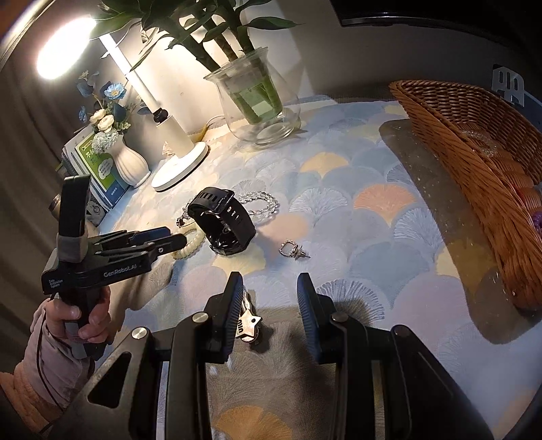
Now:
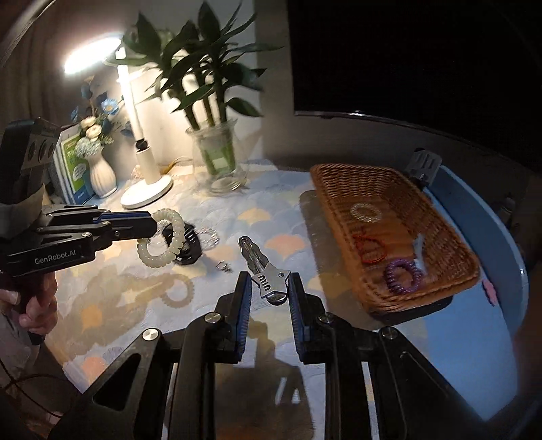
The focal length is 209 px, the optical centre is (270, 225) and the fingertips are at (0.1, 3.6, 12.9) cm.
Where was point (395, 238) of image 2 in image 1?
[520, 180]
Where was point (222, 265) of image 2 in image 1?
[290, 249]
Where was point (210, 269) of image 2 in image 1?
[271, 257]
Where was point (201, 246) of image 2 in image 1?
[252, 220]
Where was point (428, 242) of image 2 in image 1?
out of view
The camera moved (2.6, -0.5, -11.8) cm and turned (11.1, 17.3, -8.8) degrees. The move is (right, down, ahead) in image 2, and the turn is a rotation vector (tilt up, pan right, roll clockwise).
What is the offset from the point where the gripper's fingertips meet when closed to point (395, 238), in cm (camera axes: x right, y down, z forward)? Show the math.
Same point in image 1: (520, 180)
Lens distortion: too large to triangulate
Depth ≈ 27.9 cm
Right of the camera ≈ 19.3 cm
Down from the camera ≈ 2.1 cm
From the fingertips = (right, down, depth) − fingertips = (19.3, 2.1, 27.9) − (0.1, 3.6, 12.9) = (19.2, -1.5, 15.0) cm
If I closed now, would that point be between the fingertips? no
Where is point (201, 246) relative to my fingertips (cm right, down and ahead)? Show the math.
Same point in image 1: (252, 220)
Lens distortion: too large to triangulate
Depth ≈ 29.5 cm
Right of the camera ≈ -10.2 cm
Down from the camera ≈ 3.1 cm
From the fingertips = (right, down, depth) − fingertips = (-10.2, 3.1, 29.5) − (0.1, 3.6, 12.9) = (-10.3, -0.5, 16.6) cm
If I closed now, would that point be between the fingertips? no
